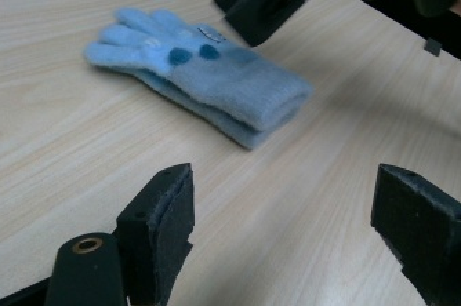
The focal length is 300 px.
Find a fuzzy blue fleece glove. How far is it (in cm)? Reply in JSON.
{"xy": [206, 72], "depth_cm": 17.1}
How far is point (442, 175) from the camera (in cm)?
22.2
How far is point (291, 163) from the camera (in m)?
0.182
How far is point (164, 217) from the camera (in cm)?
7.1
